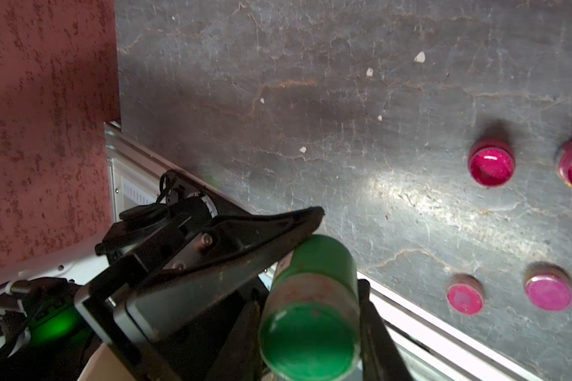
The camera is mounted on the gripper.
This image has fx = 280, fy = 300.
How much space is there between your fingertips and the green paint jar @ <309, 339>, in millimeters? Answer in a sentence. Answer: The green paint jar @ <309, 339> lies roughly 11 millimeters from the fingertips.
